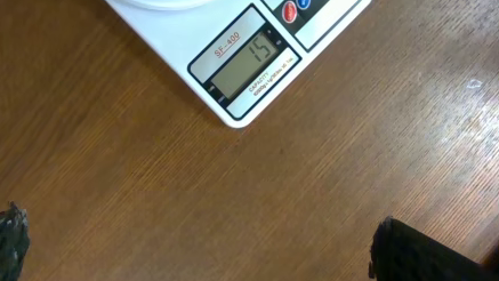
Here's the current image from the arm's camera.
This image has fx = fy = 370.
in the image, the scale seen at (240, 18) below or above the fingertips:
above
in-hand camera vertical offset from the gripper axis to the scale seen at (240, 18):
1.0 cm up
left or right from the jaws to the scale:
right
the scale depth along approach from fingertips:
19.8 cm
